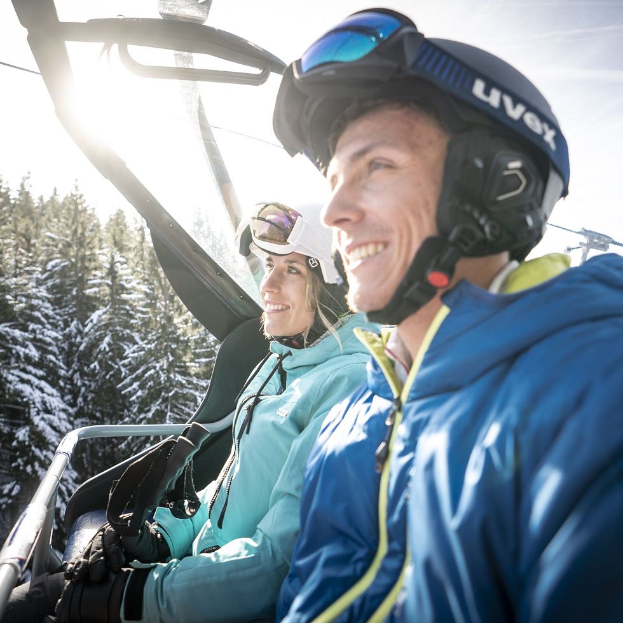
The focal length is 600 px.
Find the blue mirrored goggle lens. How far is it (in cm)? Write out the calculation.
Location: (350, 39)
Edge pixels: (301, 63), (396, 19)
Apparent size = √((396 − 301)² + (63 − 19)²) = 105 px
Actual size ≈ 10.6 cm
Distance from the camera = focal length × actual size / apparent size = 600 × 10.6 / 105 = 60.6 cm
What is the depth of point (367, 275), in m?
0.607
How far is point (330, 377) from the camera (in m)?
0.878
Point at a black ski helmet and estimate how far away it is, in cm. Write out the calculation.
Location: (477, 126)
Edge pixels: (324, 34), (543, 232)
Apparent size = √((543 − 324)² + (232 − 34)²) = 295 px
Actual size ≈ 28.8 cm
Distance from the camera = focal length × actual size / apparent size = 600 × 28.8 / 295 = 58.6 cm
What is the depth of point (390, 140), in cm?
60.7
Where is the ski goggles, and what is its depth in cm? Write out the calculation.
Location: (383, 70)
Edge pixels: (287, 75), (546, 103)
Apparent size = √((546 − 287)² + (103 − 75)²) = 261 px
Actual size ≈ 25.9 cm
Distance from the camera = focal length × actual size / apparent size = 600 × 25.9 / 261 = 59.5 cm
